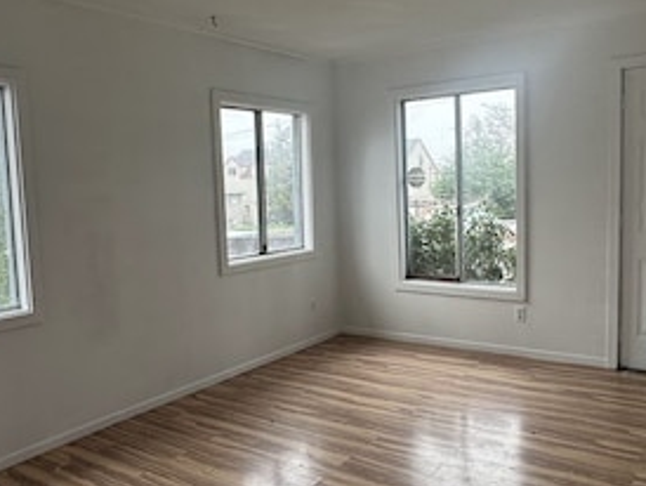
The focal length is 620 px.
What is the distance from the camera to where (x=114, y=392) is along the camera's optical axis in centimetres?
376

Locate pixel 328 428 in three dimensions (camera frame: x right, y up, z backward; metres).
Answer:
(0.04, -1.05, -3.52)

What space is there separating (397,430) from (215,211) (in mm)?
1954

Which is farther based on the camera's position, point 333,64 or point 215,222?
point 333,64

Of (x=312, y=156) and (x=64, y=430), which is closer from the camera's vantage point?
(x=64, y=430)

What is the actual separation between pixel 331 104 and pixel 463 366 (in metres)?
2.47

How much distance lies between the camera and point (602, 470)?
9.35 feet

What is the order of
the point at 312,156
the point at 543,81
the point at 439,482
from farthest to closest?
the point at 312,156
the point at 543,81
the point at 439,482

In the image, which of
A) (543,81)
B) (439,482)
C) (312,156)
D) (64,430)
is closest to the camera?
(439,482)

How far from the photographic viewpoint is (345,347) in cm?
515

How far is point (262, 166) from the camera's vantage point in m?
4.85

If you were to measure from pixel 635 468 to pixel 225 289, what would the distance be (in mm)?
2812

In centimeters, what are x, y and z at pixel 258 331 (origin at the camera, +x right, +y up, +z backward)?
(-48, -68, -478)

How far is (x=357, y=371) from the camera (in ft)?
14.8

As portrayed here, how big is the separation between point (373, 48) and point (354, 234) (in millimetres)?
1583

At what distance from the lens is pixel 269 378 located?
4468 mm

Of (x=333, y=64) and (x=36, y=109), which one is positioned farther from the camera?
(x=333, y=64)

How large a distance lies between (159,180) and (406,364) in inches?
87.5

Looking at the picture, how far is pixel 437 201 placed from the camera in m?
5.02

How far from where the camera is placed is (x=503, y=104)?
15.0 feet

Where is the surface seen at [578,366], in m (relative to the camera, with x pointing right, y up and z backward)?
(1.84, -0.89, -4.36)

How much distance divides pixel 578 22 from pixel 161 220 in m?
3.08

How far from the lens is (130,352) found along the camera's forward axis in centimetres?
385
